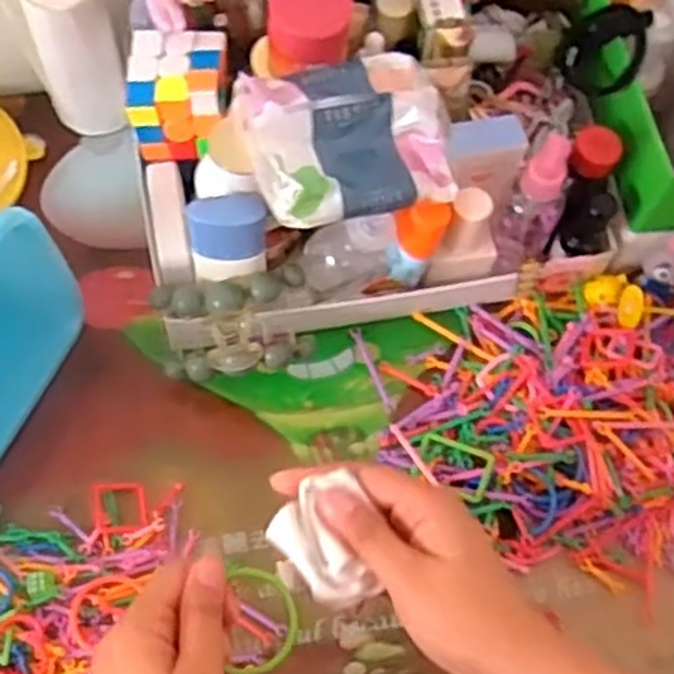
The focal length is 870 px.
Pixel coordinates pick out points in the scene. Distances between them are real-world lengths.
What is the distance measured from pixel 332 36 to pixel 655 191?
21.3 cm

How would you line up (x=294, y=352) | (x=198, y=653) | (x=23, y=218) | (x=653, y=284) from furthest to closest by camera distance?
1. (x=653, y=284)
2. (x=294, y=352)
3. (x=23, y=218)
4. (x=198, y=653)

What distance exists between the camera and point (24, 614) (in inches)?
19.40

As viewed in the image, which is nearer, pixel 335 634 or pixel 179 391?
pixel 335 634

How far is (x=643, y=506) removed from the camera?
54.9cm

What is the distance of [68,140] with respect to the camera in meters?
0.665

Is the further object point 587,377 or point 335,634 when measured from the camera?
point 587,377

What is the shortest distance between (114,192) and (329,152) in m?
0.221

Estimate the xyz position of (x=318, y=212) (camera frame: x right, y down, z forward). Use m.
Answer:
(-0.010, -0.067, 0.477)

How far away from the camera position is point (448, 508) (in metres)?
0.394

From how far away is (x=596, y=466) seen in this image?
1.781 ft

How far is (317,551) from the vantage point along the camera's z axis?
0.392 m

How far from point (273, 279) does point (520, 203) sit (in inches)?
6.17

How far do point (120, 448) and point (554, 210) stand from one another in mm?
315

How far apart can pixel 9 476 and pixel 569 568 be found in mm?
354

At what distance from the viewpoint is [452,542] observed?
380mm

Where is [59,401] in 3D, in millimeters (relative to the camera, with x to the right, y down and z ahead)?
(-187, 43, 576)

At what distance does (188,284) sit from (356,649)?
0.794ft

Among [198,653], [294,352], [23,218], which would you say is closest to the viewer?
[198,653]

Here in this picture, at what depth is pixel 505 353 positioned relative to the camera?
0.577 metres

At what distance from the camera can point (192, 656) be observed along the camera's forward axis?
0.354 m

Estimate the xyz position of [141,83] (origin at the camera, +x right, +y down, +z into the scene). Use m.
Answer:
(-0.116, -0.150, 0.521)
